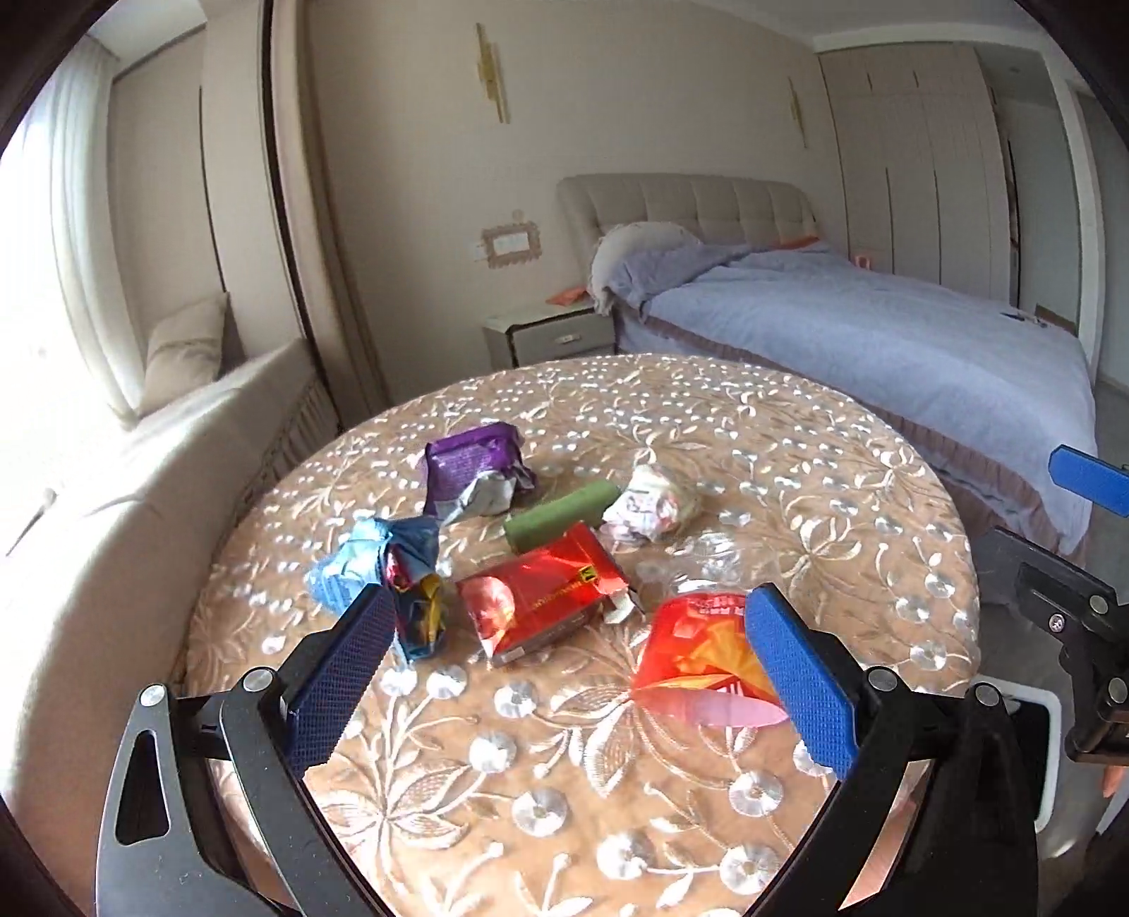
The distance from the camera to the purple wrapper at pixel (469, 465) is 0.35m.
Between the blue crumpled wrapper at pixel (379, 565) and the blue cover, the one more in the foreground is the blue crumpled wrapper.
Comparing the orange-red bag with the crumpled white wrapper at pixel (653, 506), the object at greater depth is the crumpled white wrapper.
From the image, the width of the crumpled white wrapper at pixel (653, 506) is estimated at 0.05m.
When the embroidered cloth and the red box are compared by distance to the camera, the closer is the red box.
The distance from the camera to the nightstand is 1.67m.
